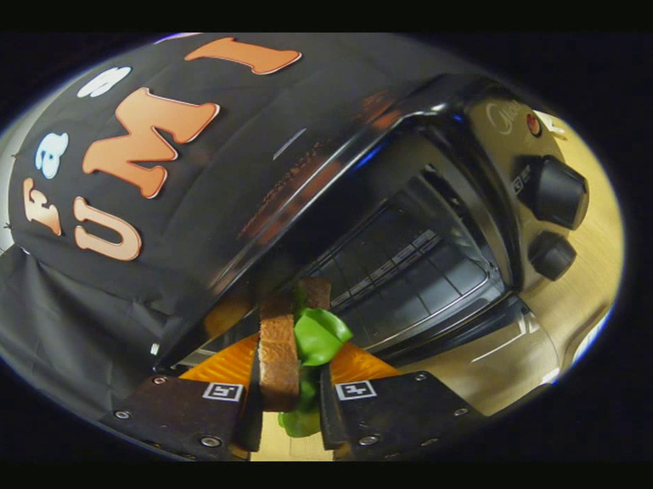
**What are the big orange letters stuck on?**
Black cloth-like backdrop

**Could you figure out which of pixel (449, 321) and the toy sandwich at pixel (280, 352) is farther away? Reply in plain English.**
From the camera's viewpoint, the farther of pixel (449, 321) and the toy sandwich at pixel (280, 352) is pixel (449, 321).

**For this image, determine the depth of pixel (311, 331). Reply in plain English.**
The z-distance from the camera to pixel (311, 331) is 9.8 centimeters.

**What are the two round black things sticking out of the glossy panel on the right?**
They are the control knobs of a toaster oven.

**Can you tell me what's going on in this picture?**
A gripper with orange fingers holds a sandwich of brown bread and green leaves in front of a black toaster oven, with colorful letters on a dark backdrop.

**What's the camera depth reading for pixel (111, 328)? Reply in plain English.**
Pixel (111, 328) lies at roughly 69.7 centimeters from the camera.

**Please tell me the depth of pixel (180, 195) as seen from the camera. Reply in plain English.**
The estimated depth of pixel (180, 195) from the camera is 53.6 centimeters.

